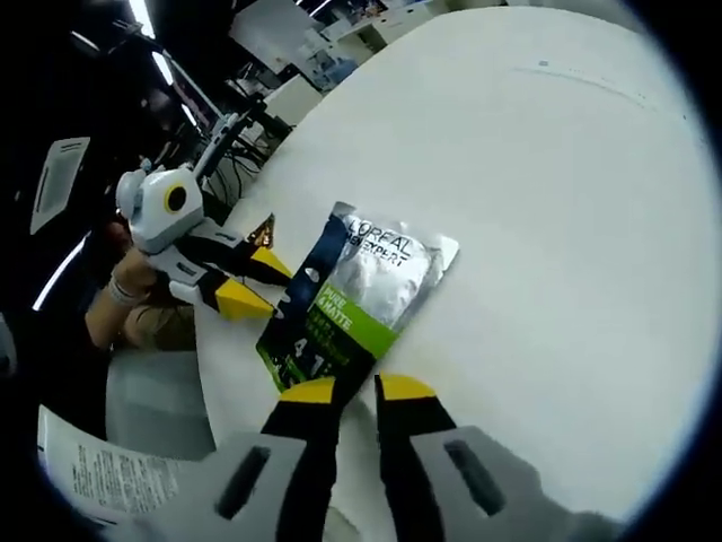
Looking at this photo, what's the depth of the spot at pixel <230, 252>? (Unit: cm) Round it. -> 20 cm
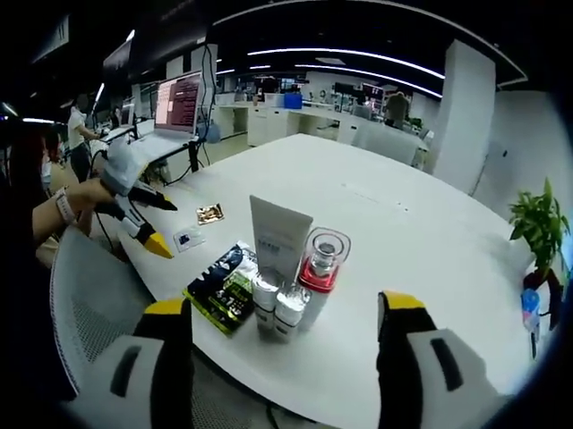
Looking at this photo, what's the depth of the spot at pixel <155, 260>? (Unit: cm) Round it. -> 30 cm
